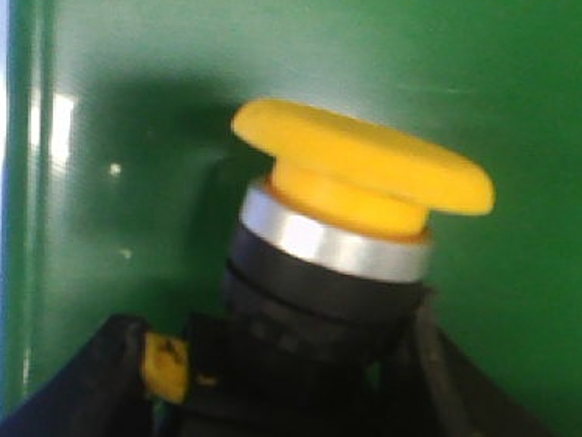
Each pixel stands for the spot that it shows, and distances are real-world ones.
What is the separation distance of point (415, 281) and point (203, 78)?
6.2 centimetres

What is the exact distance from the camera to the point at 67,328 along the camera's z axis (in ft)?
0.492

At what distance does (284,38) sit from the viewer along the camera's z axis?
0.493 feet

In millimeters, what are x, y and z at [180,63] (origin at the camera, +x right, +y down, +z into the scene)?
(-22, -30, 148)

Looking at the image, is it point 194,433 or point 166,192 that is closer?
point 194,433

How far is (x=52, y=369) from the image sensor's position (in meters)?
0.151

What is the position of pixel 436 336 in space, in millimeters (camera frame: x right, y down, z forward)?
(21, 17, 113)

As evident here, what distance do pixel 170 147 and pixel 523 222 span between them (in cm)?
7.4

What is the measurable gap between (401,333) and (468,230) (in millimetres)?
48

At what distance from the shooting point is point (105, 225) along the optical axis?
0.149m

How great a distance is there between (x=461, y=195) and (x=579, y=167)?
0.060m

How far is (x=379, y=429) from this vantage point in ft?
0.395

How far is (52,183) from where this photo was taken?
0.487 ft

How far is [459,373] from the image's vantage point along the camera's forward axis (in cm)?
10.5

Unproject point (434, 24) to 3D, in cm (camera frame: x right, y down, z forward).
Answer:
(2.9, -3.9, 15.3)

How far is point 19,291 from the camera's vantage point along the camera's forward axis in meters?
0.149

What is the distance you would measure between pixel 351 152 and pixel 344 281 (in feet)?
0.060

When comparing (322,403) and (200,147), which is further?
(200,147)

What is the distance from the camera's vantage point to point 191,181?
0.151 metres

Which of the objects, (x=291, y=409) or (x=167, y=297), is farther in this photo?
(x=167, y=297)

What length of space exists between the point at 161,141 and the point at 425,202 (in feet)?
0.199
